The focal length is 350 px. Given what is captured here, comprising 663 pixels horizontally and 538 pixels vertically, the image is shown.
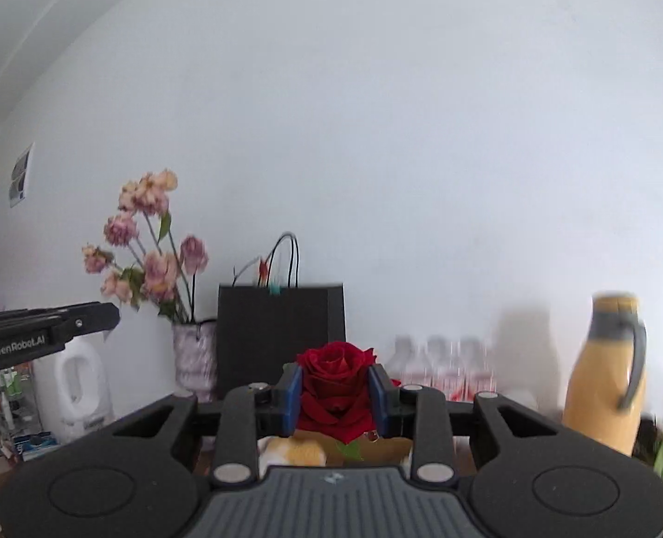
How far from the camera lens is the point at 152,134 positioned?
885 millimetres

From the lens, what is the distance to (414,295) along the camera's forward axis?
66.0cm

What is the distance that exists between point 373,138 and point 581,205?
45.0cm

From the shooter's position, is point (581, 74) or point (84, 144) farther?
point (84, 144)

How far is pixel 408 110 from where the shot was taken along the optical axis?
26.14 inches

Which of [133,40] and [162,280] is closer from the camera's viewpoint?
[162,280]

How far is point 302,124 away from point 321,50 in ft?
0.690

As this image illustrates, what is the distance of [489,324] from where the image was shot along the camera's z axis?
2.004 feet

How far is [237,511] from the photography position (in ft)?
0.144

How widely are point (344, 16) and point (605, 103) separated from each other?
2.153 ft

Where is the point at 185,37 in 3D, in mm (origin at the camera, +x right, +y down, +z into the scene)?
(-484, -768, 878)

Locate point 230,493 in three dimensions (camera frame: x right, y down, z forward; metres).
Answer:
(-0.018, 0.038, 0.048)

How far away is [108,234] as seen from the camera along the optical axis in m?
0.664

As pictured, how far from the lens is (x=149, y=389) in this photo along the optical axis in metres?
0.829

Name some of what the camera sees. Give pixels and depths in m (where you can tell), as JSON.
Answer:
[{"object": "black paper bag", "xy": [280, 331], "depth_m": 0.636}, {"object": "white plastic jug", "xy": [81, 382], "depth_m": 0.500}, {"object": "yellow thermos jug", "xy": [606, 382], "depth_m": 0.352}, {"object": "yellow plush toy", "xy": [295, 454]}]

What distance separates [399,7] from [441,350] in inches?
31.87

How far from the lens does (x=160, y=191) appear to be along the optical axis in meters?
0.544

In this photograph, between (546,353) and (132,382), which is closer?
(546,353)
